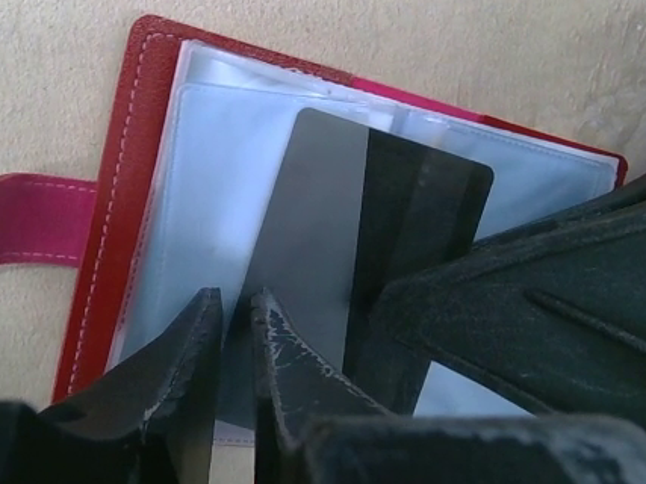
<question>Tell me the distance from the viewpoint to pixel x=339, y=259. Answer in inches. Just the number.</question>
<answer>6.3</answer>
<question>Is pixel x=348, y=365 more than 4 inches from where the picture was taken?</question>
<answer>yes</answer>
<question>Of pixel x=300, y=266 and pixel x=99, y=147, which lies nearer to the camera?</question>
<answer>pixel x=99, y=147</answer>
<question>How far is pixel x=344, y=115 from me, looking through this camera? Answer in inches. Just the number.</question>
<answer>6.1</answer>
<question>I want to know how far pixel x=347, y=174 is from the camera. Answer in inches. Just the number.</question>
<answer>6.2</answer>
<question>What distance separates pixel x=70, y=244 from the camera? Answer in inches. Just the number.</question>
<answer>5.4</answer>
